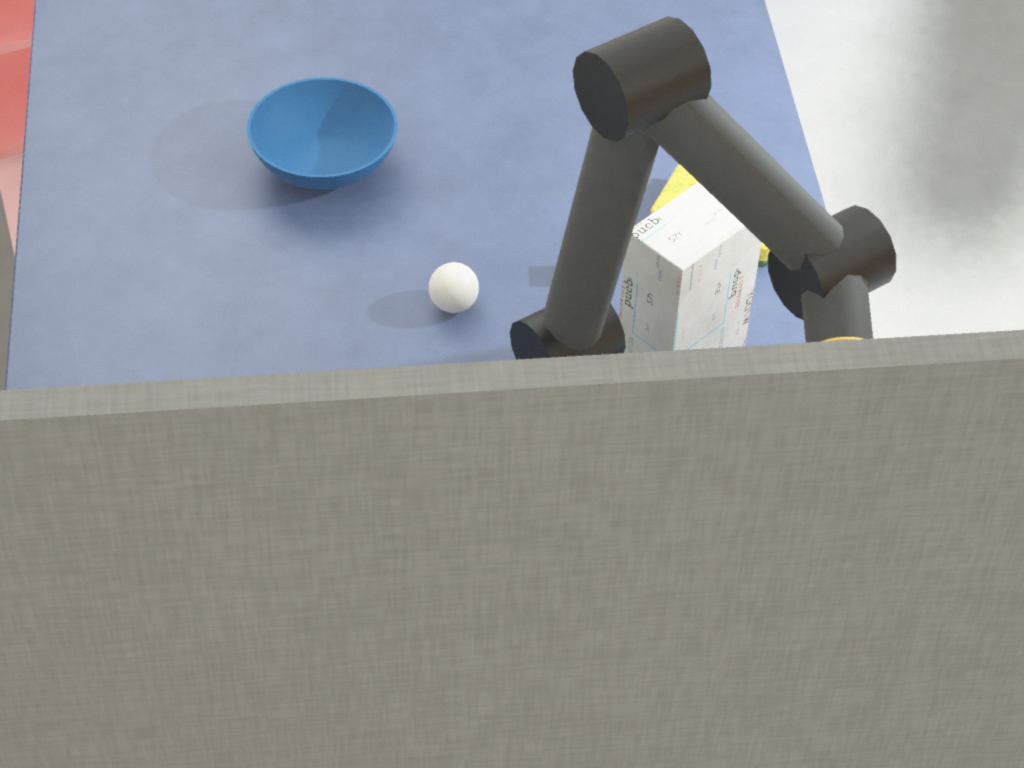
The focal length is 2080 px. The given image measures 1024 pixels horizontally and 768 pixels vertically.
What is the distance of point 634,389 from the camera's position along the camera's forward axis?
1.060 m

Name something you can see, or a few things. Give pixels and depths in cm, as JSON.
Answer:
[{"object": "bowl", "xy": [322, 132], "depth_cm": 192.8}]

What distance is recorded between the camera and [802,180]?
6.260ft

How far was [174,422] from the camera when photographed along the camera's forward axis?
104.2 centimetres

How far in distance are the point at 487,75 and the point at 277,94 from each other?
213mm

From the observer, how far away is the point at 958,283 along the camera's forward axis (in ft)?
8.860

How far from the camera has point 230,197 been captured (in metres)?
1.873

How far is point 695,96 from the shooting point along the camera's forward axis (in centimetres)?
133.5

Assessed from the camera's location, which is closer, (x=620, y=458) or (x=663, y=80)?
(x=620, y=458)

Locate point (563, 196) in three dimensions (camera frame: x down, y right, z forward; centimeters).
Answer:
(-17.0, 4.7, 188.6)

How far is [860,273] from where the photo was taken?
4.697 feet

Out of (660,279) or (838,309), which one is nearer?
(838,309)

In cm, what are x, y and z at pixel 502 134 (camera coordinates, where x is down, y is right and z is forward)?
(-23.3, -0.9, 194.0)

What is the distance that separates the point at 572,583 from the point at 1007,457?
9.90 inches

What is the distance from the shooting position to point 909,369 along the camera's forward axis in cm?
107.1

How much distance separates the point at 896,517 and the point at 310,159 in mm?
886

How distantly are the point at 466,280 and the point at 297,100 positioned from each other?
11.31 inches

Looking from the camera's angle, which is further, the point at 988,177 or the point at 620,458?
the point at 988,177
